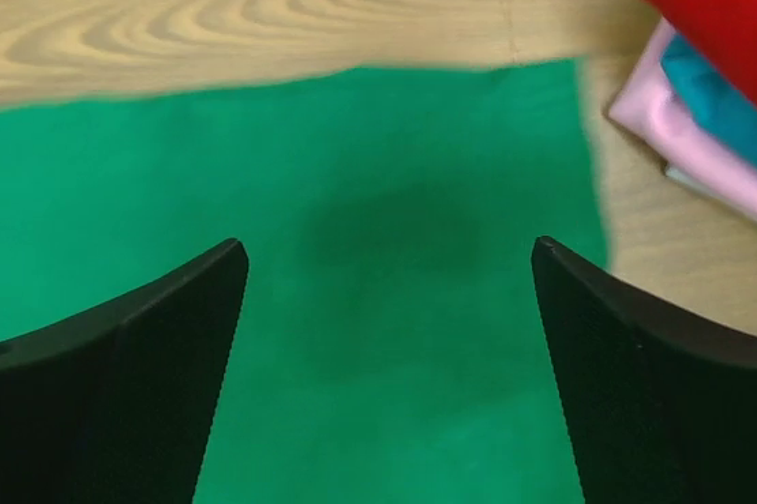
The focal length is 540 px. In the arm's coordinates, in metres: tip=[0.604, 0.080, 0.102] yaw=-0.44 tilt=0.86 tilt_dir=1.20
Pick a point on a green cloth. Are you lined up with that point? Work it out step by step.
Green cloth: pixel (386, 196)
Going straight down, the gripper lands at: (407, 224)
Gap right in the picture ~ -0.009 m
Gap up in the picture ~ 0.011 m
Picture right, in the arm's axes = (cos(yaw), sin(yaw)) = (cos(-0.44), sin(-0.44)) = (0.905, -0.426)
Picture up, in the arm's axes = (-sin(yaw), cos(yaw)) = (0.426, 0.905)
Move = gap right * picture right + gap up * picture up = -0.009 * (0.905, -0.426) + 0.011 * (0.426, 0.905) = (-0.003, 0.014) m
Goal = tip + move = (0.604, 0.080) + (-0.003, 0.014) = (0.601, 0.094) m
Distance to move = sqrt((-0.003)**2 + 0.014**2) = 0.014 m
Lined up (within 0.02 m)? 0.014 < 0.02, so yes
